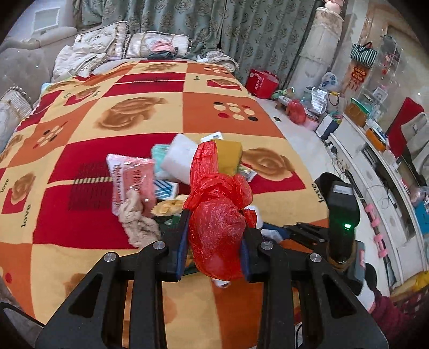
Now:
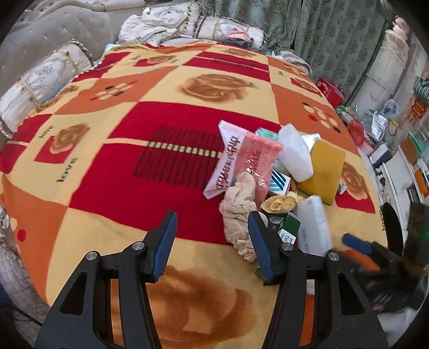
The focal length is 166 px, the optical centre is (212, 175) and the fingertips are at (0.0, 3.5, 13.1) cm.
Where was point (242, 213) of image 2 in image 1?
[129, 222]
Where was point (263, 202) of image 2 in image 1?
[153, 208]
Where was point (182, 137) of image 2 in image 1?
[97, 170]
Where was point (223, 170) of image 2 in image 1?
[116, 192]
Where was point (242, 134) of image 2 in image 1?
[122, 161]
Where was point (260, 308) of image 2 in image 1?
[176, 298]
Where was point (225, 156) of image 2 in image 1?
[114, 181]
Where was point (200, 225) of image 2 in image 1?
[114, 236]
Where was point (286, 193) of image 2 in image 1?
[175, 197]
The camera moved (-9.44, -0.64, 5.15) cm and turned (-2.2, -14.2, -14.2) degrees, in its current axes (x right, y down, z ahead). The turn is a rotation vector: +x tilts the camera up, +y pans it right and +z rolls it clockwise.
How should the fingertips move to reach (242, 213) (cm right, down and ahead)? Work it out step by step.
Same point in image 1: (129, 222)
Lens distortion: too large to triangulate
Depth ≈ 15.6 cm
Right of the camera ≈ 2.9 cm
Down from the camera ≈ 3.7 cm
From the fingertips = (right, down, depth) - fingertips = (2.9, 3.7, 15.6) - (0.0, 3.5, 13.1) = (2.9, 0.2, 2.5) cm
Between the fingers? no
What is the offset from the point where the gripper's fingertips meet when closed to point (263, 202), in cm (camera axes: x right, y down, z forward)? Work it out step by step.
Same point in image 1: (153, 208)
Lens distortion: too large to triangulate
Depth ≈ 18.4 cm
Right of the camera ≈ 5.9 cm
Down from the camera ≈ 3.1 cm
From the fingertips = (right, down, depth) - fingertips = (5.9, 3.1, 18.4) - (0.0, 3.5, 13.1) = (5.9, -0.4, 5.3) cm
Between the fingers? no
